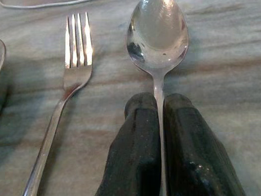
**Question:** What's the distance from my viewpoint to the point at x=13, y=24, in centimeters? No need to be exact. Format: JSON
**Answer:** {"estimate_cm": 25}

**Question:** When you look at this photo, can you tell me which of the two, the point at x=36, y=111 or the point at x=259, y=164, is positioned farther away from the camera that took it? Format: JSON
**Answer:** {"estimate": "point at x=36, y=111"}

**Question:** Are the camera and the shiny metal spoon at x=157, y=28 separated by more than 30cm? Format: JSON
**Answer:** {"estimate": false}

**Question:** which of the point at x=254, y=127 and the point at x=196, y=20 does the camera see from farther away
Format: JSON
**Answer:** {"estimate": "point at x=196, y=20"}

